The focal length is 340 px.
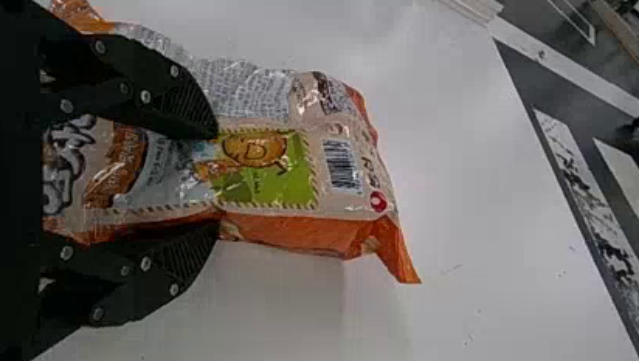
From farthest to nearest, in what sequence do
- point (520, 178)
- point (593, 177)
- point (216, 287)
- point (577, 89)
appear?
point (577, 89), point (593, 177), point (520, 178), point (216, 287)

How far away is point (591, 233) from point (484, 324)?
88.80 inches

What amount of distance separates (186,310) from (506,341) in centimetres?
24.1

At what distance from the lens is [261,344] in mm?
188

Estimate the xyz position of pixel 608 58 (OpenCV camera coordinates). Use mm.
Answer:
(4153, -1762, 4723)

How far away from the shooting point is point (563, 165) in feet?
7.433

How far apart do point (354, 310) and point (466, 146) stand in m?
0.254

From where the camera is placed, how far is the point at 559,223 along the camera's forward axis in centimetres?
38.9

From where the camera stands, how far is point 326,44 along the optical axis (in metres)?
0.373

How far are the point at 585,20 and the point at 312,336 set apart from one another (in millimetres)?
7296

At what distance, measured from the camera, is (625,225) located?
2.206 meters

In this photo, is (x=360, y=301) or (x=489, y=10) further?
(x=489, y=10)

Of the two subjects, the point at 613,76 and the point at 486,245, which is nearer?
the point at 486,245

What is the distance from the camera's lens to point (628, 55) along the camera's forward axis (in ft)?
18.034

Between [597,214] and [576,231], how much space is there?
2271mm

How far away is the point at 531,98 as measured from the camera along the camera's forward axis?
2.618 meters

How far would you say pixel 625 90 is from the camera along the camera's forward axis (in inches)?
162.59

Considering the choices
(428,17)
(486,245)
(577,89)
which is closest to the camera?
(486,245)

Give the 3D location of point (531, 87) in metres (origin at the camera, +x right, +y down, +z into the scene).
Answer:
(1.753, -0.772, 2.737)

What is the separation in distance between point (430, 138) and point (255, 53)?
0.201 meters

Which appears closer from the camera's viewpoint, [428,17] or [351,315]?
[351,315]

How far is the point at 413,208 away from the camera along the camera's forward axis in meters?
0.295

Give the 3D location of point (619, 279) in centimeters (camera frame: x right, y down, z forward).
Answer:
(166.3, 55.1, 183.0)
